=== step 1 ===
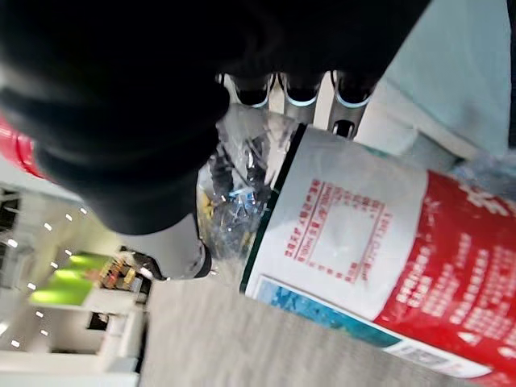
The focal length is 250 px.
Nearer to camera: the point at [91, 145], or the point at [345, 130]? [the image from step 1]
The point at [91, 145].
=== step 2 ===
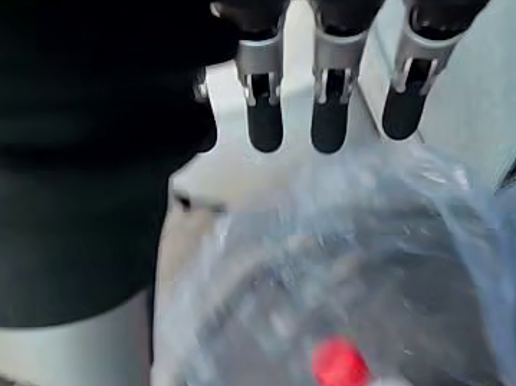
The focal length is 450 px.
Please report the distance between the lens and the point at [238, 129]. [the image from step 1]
0.098 m.
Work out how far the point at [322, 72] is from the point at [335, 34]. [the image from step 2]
0.026 m.
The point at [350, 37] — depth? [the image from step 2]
0.144 m.
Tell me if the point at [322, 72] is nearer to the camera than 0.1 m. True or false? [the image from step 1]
True.
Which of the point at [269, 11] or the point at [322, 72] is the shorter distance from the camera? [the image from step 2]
The point at [269, 11].
